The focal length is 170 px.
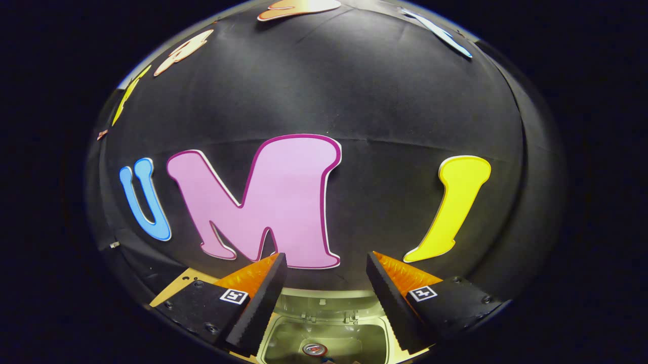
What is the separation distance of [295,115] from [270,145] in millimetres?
58

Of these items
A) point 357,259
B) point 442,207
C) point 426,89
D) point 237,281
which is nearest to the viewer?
point 237,281

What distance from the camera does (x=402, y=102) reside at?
18.6 cm

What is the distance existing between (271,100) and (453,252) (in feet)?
1.842

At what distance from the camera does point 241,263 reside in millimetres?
315

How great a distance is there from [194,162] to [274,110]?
0.570ft

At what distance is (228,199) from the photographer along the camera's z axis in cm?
24.0

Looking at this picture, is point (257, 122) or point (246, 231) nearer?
point (257, 122)

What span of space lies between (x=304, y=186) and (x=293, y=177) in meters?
0.022

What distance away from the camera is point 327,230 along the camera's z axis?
0.866 feet

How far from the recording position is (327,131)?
0.678ft

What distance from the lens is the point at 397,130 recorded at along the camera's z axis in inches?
7.97

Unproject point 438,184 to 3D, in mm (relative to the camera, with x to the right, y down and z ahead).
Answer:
(193, -5, 228)

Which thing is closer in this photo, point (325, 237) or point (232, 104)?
point (232, 104)

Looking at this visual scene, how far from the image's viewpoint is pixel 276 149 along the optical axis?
0.696 feet

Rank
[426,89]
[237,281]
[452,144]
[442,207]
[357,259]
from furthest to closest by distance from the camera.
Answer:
[357,259] > [442,207] > [452,144] > [426,89] > [237,281]

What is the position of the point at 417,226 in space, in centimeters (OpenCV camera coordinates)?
(17.6, 8.5, 26.3)

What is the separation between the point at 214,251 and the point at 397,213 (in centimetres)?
41.7

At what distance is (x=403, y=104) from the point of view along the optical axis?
187mm

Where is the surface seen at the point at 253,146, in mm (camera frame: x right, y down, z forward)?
(-102, -65, 212)

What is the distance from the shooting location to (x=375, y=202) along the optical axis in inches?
9.62

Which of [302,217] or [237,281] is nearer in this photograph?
[237,281]

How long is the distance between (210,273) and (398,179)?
0.634m
